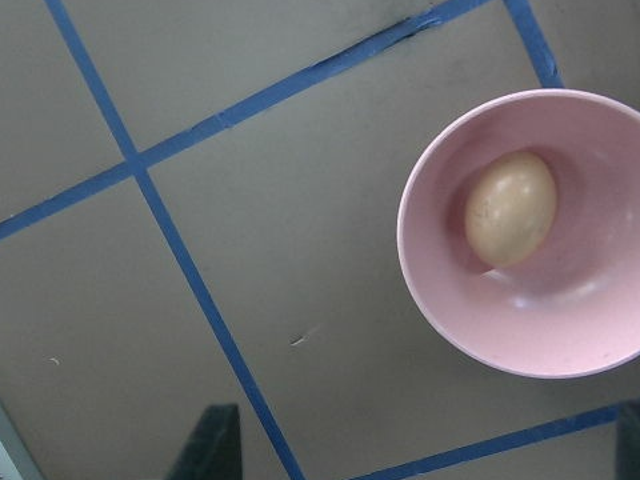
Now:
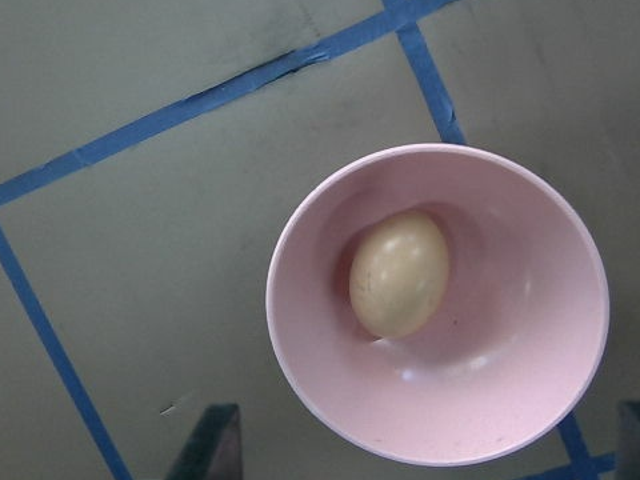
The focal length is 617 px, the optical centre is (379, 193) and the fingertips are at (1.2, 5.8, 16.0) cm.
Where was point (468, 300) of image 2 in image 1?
[571, 236]
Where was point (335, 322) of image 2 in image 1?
[451, 257]
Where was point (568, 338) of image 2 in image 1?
out of view
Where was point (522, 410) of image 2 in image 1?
[624, 330]
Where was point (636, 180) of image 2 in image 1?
out of view
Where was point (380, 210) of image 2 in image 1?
[491, 154]
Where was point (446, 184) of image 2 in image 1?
[551, 129]
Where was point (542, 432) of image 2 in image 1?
out of view
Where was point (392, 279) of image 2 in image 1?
[504, 216]
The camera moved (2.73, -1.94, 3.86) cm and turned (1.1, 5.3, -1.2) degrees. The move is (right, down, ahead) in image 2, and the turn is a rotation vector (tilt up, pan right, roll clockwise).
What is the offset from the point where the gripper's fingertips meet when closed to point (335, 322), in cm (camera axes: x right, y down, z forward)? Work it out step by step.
Same point in image 1: (451, 257)
Lens distortion: small
Without the rotation = (451, 257) rotated by (-1.1, -5.3, 1.2) degrees = (392, 269)
Disparity in x = 392 − 335 = 57 px
Pixels from centre = 392 − 379 = 13 px
Depth = (focal length × move right − pixels from centre × move ahead) ÷ disparity = (617 × 2.73 − 13 × 3.86) ÷ 57 = (1684.41 − 50.18) ÷ 57 = 1634.23 ÷ 57 = 28.7 cm
Right of the camera = (x − centre x) × depth ÷ focal length = (335 − 379) × 28.7 ÷ 617 = -2.0 cm
Down from the camera = (y − centre y) × depth ÷ focal length = (322 − 193) × 28.7 ÷ 617 = 6.0 cm
From the fingertips = (right, down, depth) − fingertips = (-2.0, 6.0, 28.7) − (1.2, 5.8, 16.0) = (-3.2, 0.2, 12.7) cm
Would closing now pinch that exact spot? no
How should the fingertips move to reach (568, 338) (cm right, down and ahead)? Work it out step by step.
Same point in image 1: out of view, so can't triangulate
Depth ≈ 25.3 cm
Right of the camera = (x − centre x) × depth ÷ focal length = (568 − 379) × 25.3 ÷ 617 = 7.7 cm
Down from the camera = (y − centre y) × depth ÷ focal length = (338 − 193) × 25.3 ÷ 617 = 5.9 cm
From the fingertips = (right, down, depth) − fingertips = (7.7, 5.9, 25.3) − (1.2, 5.8, 16.0) = (6.5, 0.1, 9.3) cm
Would closing now pinch that exact spot? no
